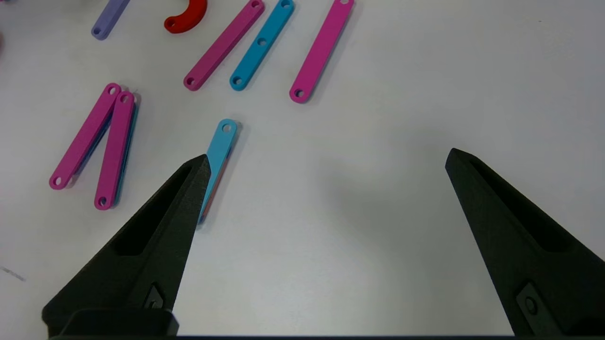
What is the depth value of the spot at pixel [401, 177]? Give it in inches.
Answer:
11.2 inches
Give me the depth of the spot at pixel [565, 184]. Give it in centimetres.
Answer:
26.5 centimetres
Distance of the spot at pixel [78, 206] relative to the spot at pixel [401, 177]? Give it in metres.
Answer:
0.335 metres
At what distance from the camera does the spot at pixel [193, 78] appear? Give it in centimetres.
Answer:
32.8 centimetres
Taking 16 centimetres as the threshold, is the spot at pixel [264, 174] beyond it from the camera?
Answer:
yes
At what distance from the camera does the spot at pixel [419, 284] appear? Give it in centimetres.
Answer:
26.4 centimetres
